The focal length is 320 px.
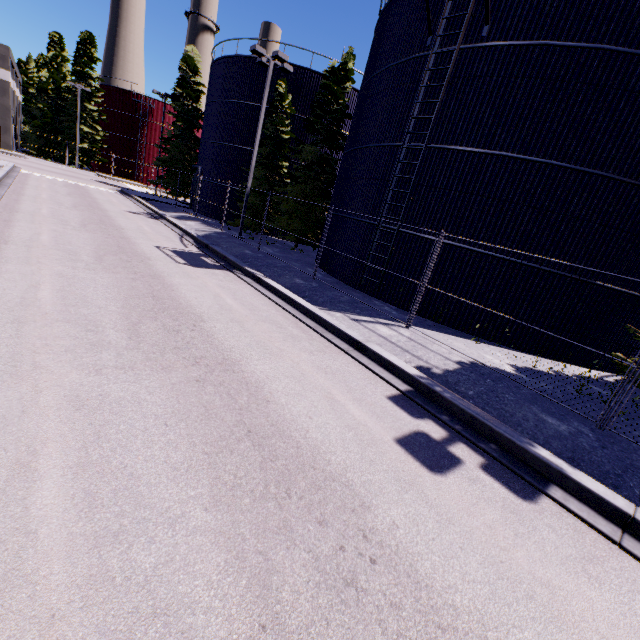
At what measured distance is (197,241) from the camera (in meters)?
15.4

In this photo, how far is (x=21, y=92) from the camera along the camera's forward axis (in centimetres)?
5656

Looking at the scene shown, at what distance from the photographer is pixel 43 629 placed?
76.4 inches

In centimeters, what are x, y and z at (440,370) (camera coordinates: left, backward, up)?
(-300, -797, -126)

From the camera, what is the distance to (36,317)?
526cm

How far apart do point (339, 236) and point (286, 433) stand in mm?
12928

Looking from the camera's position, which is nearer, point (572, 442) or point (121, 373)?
point (121, 373)

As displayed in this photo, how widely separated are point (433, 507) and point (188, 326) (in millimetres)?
5256

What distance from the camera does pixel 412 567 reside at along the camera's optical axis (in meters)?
2.93

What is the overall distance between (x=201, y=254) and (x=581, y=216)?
44.8 ft

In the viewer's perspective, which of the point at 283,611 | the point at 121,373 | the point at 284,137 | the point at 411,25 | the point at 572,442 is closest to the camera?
the point at 283,611

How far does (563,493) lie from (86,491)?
5.74 m

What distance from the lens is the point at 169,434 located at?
365 cm

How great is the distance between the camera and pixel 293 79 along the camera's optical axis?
23422 millimetres

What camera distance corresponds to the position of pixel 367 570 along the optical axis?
2.79 metres

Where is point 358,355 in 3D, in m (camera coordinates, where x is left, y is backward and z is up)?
(-0.87, -7.23, -0.80)

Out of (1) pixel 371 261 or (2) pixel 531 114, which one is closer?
(2) pixel 531 114

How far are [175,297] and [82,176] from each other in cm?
3886

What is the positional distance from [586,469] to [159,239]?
15560 mm

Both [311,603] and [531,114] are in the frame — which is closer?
[311,603]

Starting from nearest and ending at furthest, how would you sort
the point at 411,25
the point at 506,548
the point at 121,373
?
the point at 506,548 < the point at 121,373 < the point at 411,25

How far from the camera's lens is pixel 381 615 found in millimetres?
2492

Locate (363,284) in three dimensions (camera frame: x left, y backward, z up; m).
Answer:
(-1.93, -14.16, 1.57)
